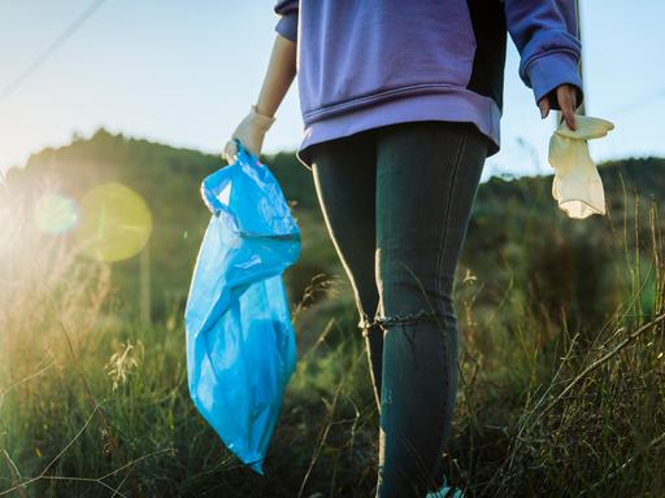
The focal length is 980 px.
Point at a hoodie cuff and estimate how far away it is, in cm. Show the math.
Location: (553, 77)
Edge pixels: (526, 71), (581, 81)
Size in the image = √((581 - 526)² + (81 - 71)²) = 56 px
Physical size ≈ 10.7 cm
Depth = focal length × physical size / size in the image = 980 × 10.7 / 56 = 187.2 cm
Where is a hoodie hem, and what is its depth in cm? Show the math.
Location: (408, 113)
Edge pixels: (304, 131), (496, 108)
Size in the image = √((496 - 304)² + (131 - 108)²) = 193 px
Physical size ≈ 38.7 cm
Depth = focal length × physical size / size in the image = 980 × 38.7 / 193 = 196.5 cm
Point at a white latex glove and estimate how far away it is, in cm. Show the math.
Location: (577, 167)
Edge pixels: (576, 114), (578, 218)
Size in the image = √((578 - 576)² + (218 - 114)²) = 104 px
Physical size ≈ 20.7 cm
Depth = focal length × physical size / size in the image = 980 × 20.7 / 104 = 195.1 cm
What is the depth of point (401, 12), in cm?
197.0
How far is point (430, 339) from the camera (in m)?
1.93
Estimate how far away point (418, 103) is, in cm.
193.0
